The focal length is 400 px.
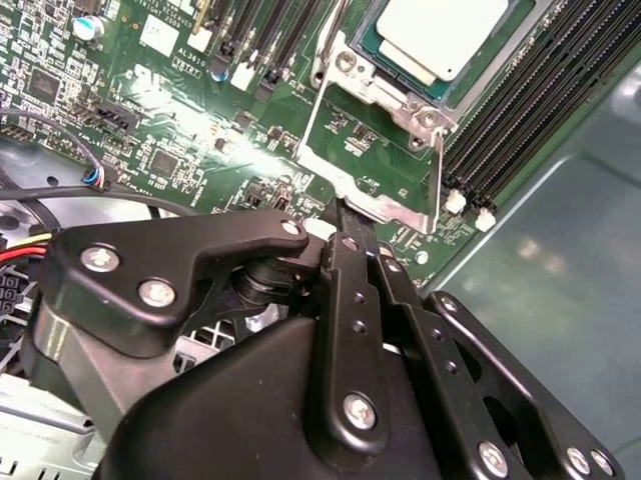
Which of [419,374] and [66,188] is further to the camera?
[66,188]

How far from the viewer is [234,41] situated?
0.529ft

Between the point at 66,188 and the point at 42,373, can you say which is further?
the point at 66,188

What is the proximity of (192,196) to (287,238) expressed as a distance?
0.110m

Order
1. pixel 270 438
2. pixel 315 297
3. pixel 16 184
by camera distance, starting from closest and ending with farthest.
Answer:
pixel 270 438 < pixel 315 297 < pixel 16 184

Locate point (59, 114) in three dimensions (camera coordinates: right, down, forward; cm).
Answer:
(-11.8, -5.6, 17.9)

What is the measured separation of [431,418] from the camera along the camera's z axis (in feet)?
0.253

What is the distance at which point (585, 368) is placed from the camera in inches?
5.57

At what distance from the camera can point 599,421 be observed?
130mm

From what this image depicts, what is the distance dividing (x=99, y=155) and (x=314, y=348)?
16.4 cm

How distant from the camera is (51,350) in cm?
7.1

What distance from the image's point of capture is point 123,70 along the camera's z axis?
17.1 centimetres

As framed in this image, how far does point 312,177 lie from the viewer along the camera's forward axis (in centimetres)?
20.1

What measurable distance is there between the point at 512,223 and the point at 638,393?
99 millimetres

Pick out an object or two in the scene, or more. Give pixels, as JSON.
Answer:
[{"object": "cpu cover", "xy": [433, 186]}]

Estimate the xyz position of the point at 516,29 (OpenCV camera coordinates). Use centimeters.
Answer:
(8.4, -8.9, 16.8)

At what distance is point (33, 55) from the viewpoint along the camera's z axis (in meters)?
0.166

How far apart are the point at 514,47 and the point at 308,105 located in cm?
9.3
